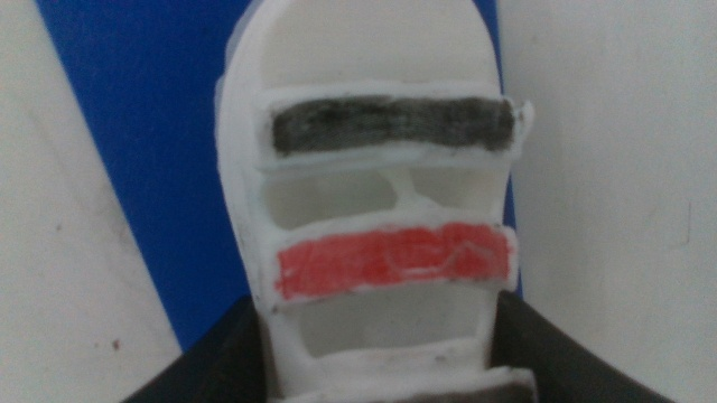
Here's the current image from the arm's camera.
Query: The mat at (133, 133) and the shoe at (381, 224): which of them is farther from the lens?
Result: the mat
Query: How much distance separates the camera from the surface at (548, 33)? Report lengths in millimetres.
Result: 135mm
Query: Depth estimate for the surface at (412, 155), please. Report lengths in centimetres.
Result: 9.2cm
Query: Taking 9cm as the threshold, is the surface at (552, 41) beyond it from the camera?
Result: yep
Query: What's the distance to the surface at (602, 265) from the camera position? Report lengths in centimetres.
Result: 16.3cm
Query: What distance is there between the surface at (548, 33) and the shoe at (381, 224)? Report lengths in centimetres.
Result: 8.1cm
